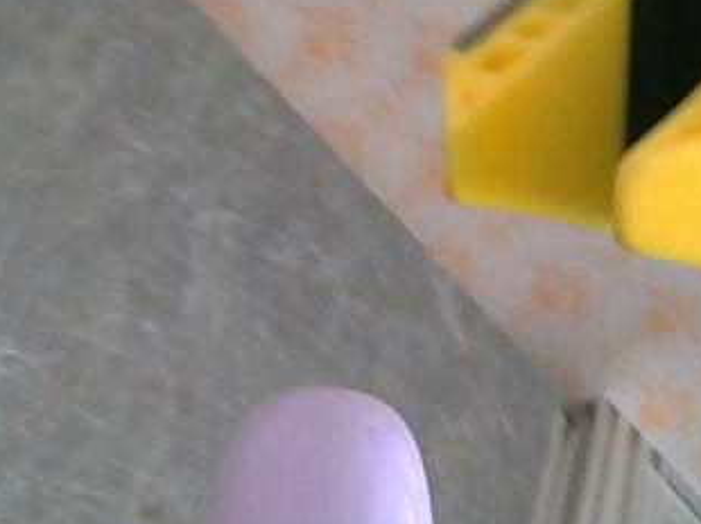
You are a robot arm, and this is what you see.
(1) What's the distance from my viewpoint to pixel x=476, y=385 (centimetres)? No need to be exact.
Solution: 66
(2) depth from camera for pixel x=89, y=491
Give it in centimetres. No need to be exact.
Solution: 40
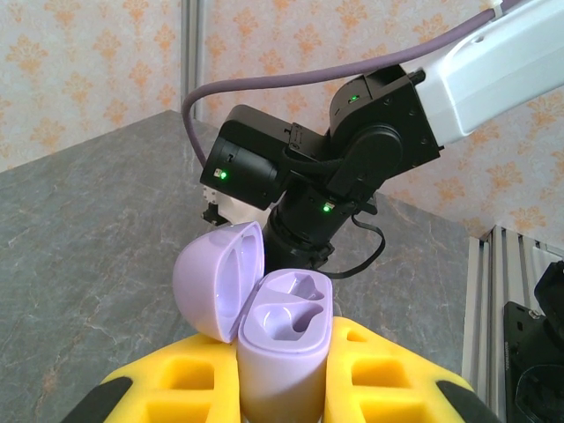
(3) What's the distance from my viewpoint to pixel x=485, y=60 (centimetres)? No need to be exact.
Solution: 20
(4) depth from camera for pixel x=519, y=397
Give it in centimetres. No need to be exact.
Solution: 37
